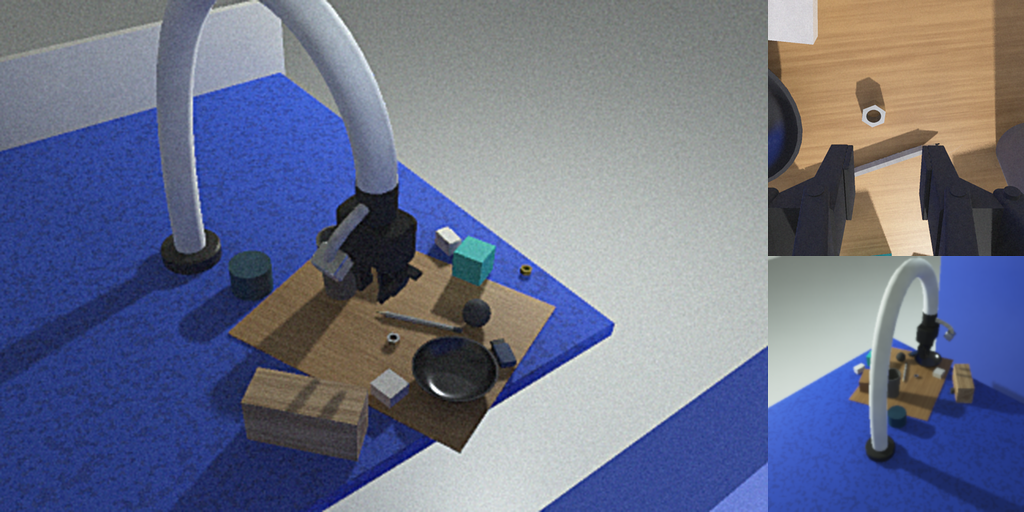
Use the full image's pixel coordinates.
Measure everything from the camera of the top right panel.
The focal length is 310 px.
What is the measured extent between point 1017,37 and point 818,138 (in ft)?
0.527

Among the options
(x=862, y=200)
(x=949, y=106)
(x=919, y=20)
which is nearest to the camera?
(x=919, y=20)

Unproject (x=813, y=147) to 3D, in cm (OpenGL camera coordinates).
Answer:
(-6.5, -1.6, -24.7)

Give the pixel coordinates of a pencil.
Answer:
(890, 160)

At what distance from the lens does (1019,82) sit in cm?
23.0

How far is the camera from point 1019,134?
0.237 meters

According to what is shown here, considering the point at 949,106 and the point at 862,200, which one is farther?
the point at 862,200

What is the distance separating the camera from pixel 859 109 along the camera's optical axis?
0.232 meters

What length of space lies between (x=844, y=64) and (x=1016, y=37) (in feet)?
0.386

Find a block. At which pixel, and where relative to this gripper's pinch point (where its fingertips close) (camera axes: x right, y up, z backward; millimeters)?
(784,20), offset (-60, 76, -60)

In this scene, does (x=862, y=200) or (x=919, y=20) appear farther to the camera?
(x=862, y=200)

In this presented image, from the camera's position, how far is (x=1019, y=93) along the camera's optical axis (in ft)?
0.768

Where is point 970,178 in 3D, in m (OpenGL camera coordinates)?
(0.065, -0.044, -0.274)

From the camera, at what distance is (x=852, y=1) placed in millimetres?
193

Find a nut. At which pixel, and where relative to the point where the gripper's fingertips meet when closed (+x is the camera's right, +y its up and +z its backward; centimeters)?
[874,120], offset (-1.3, 2.2, -11.4)

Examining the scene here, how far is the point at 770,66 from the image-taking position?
211 millimetres

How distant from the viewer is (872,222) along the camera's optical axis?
0.294m

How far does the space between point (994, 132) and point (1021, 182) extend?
5.5 centimetres

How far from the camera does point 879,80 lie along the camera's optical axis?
0.726 ft

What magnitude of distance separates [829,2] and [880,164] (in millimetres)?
123
